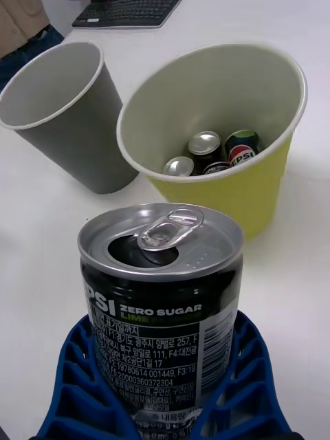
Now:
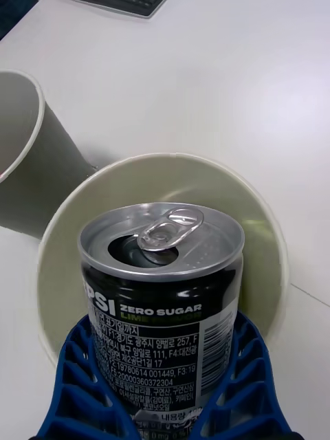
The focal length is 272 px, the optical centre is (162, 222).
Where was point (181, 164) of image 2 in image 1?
[213, 55]
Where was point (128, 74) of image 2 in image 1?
[149, 66]
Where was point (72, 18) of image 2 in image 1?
[96, 40]
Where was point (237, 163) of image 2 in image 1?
hidden
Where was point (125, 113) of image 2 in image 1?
hidden
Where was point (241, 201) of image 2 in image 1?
[261, 65]
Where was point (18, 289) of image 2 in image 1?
[76, 233]
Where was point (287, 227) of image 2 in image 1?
[302, 140]
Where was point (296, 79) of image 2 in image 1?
[290, 40]
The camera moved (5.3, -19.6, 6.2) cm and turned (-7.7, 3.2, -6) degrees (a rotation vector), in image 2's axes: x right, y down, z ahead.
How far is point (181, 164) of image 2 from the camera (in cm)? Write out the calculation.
Same point in image 1: (213, 55)
Lens distortion: small
Corrected for the turn = (213, 55) rotated by (7.7, -3.2, 6) degrees = (222, 8)
Disparity in y = 8 − 164 = -156 px
Pixels from centre = 8 − 222 = -214 px
Depth = (focal length × move down − pixels from centre × move ahead) / disparity = (272 × (-19.6) − (-214) × 6.2) / (-156) = (-5331.2 − (-1326.8)) / (-156) = -4004.4 / (-156) = 25.7 cm
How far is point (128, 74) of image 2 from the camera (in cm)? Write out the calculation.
Same point in image 1: (149, 66)
Lens distortion: small
Corrected for the turn = (149, 66) rotated by (7.7, -3.2, 6) degrees = (152, 11)
Disparity in y = 11 − 74 = -63 px
Pixels from centre = 11 − 222 = -211 px
Depth = (focal length × move down − pixels from centre × move ahead) / disparity = (272 × (-19.6) − (-211) × 6.2) / (-63) = (-5331.2 − (-1308.2)) / (-63) = -4023 / (-63) = 63.9 cm
